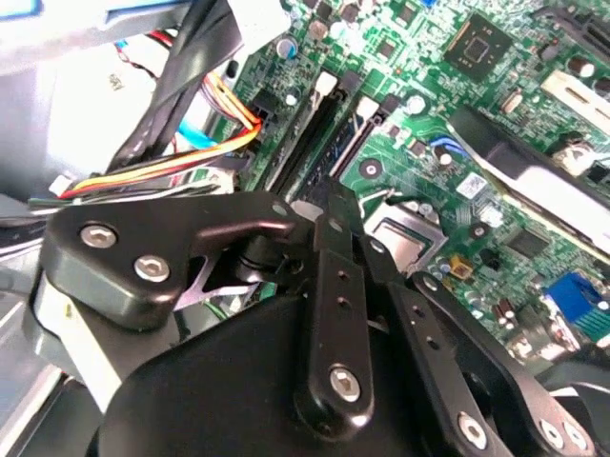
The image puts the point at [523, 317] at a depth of 24.4 centimeters.
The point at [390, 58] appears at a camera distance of 16.8 centimeters.
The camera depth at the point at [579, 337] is 21.7 centimeters.
